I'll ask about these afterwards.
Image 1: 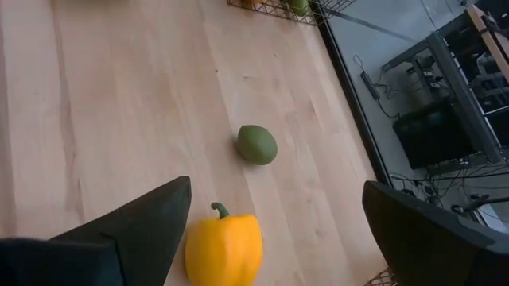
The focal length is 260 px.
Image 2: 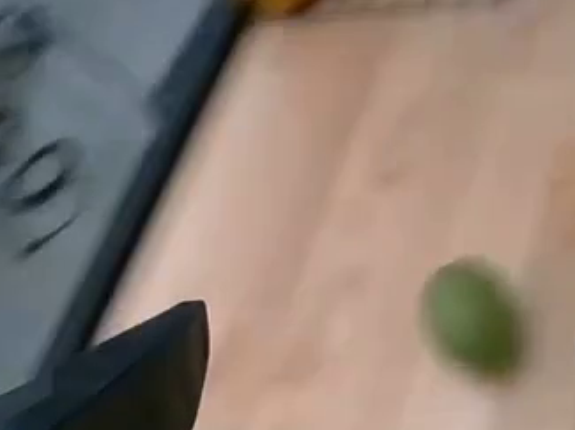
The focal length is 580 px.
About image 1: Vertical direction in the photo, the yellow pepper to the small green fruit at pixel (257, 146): up.
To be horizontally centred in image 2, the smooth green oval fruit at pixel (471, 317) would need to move left.
